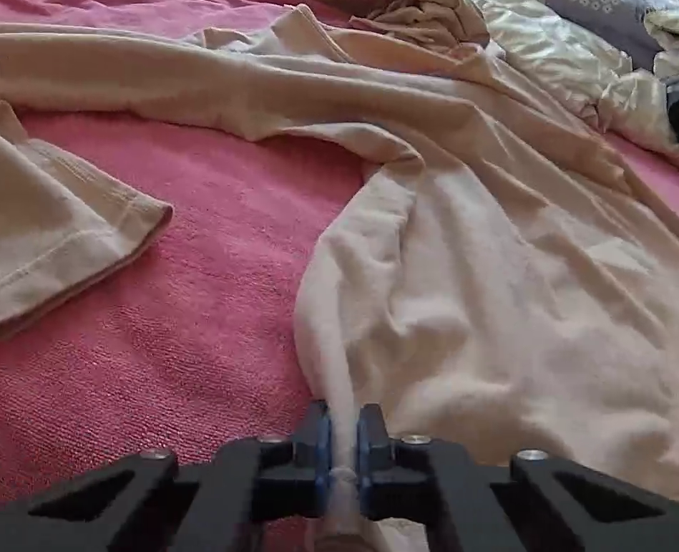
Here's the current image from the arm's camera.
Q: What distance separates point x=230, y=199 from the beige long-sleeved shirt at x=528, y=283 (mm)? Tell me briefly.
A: Estimated: 154 mm.
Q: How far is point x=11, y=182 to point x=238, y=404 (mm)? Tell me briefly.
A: Just about 128 mm.
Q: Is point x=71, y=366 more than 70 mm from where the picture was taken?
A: yes
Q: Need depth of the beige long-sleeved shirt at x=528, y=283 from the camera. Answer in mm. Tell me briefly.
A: That's 261 mm.
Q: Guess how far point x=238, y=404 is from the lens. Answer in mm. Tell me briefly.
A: 169 mm, roughly.
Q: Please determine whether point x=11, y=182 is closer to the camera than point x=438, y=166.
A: yes
